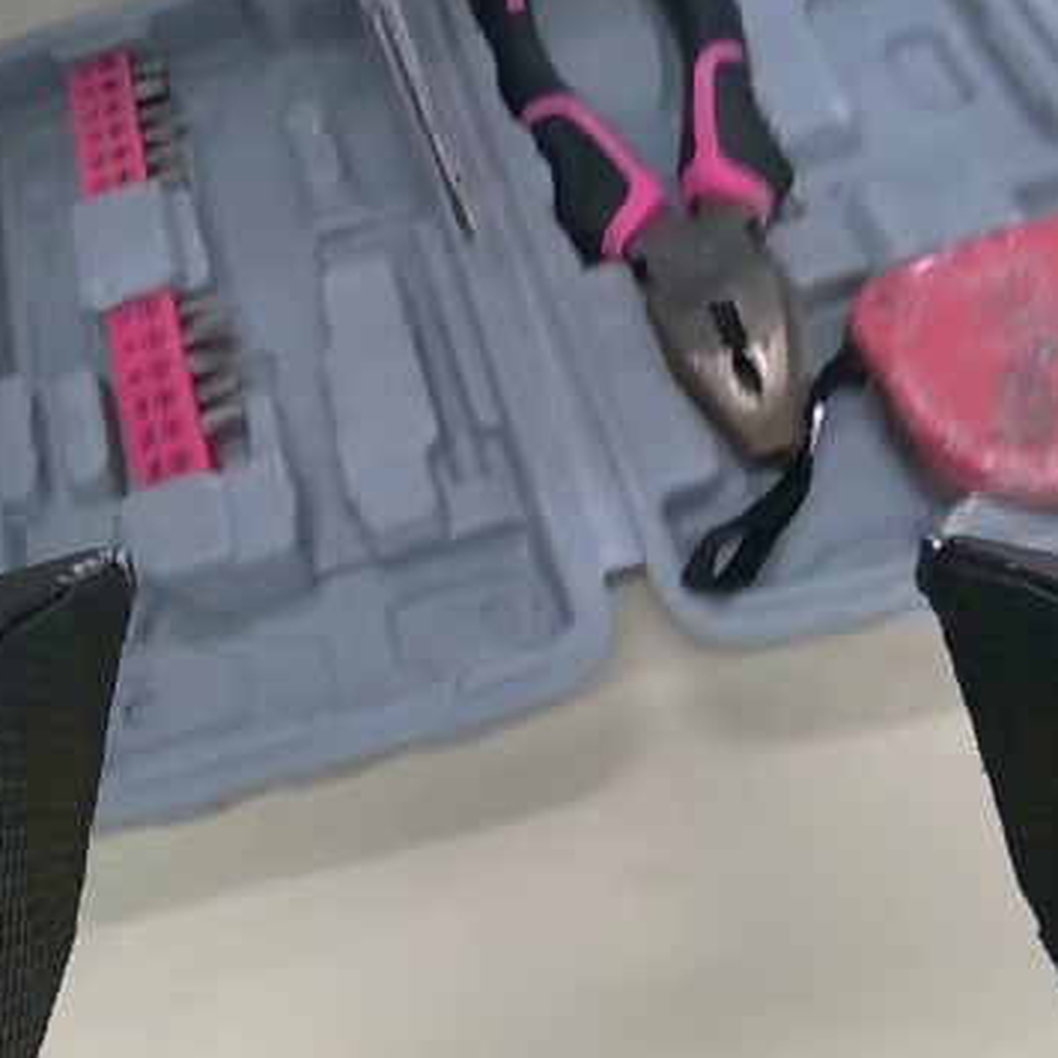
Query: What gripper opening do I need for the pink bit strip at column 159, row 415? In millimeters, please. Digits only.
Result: 17
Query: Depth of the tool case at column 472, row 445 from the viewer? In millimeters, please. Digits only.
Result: 229
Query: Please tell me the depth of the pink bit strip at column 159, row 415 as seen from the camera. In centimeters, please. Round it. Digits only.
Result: 24
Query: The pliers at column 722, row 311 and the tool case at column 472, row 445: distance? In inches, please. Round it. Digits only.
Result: 2
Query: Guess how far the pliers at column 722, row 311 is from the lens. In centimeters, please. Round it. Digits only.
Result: 23
